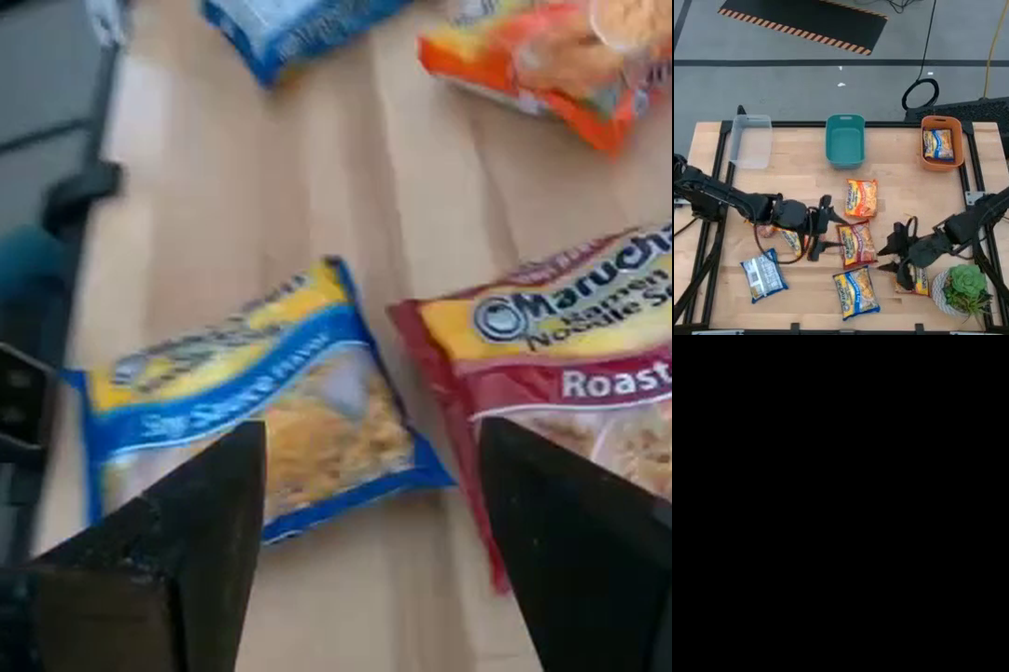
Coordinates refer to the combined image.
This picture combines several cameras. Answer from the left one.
> from the fingertips, is the yellow-blue packet located at [245, 400] under 5.5 cm away
No.
> from the fingertips, is the red Roast Beef packet located at [655, 356] under 8 cm away
No.
